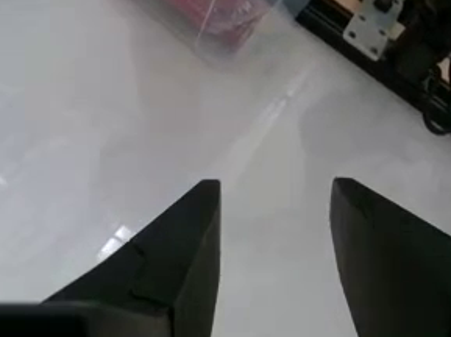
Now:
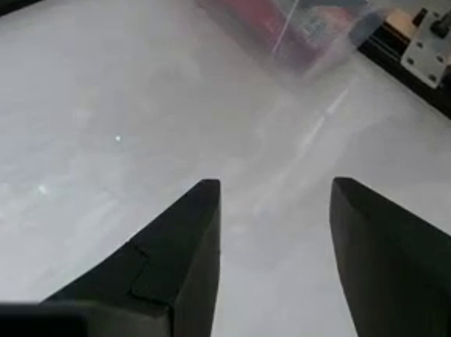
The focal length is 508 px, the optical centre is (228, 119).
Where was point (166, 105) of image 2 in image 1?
[98, 81]
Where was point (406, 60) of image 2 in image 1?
[348, 33]
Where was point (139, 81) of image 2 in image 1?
[70, 57]
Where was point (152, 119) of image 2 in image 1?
[83, 95]
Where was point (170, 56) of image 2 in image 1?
[104, 32]
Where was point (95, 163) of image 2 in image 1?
[22, 140]
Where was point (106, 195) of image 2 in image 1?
[33, 173]
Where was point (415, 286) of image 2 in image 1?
on the gripper
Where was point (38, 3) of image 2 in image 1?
out of view
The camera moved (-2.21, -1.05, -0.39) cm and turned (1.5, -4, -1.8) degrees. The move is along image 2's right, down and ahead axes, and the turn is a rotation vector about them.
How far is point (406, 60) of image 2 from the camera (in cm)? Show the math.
Match in image 1: (348, 33)
Lens distortion: small
With the camera's turn undone = (348, 33) rotated by (-1.5, 4, 1.8) degrees = (388, 50)
Parallax in x = 388 - 406 = -18 px
Pixels from centre = 388 - 228 = 160 px
Depth = (focal length * move right - pixels from centre * move ahead) / parallax = (508 * (-2.21) - 160 * (-0.39)) / (-18) = (-1122.68 - (-62.4)) / (-18) = -1060.28 / (-18) = 58.9 cm
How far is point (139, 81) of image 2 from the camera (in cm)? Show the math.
Match in image 1: (70, 57)
Lens distortion: small
With the camera's turn undone = (70, 57) rotated by (-1.5, 4, 1.8) degrees = (110, 67)
Parallax in x = 110 - 139 = -29 px
Pixels from centre = 110 - 228 = -118 px
Depth = (focal length * move right - pixels from centre * move ahead) / parallax = (508 * (-2.21) - (-118) * (-0.39)) / (-29) = (-1122.68 - 46.02) / (-29) = -1168.7 / (-29) = 40.3 cm
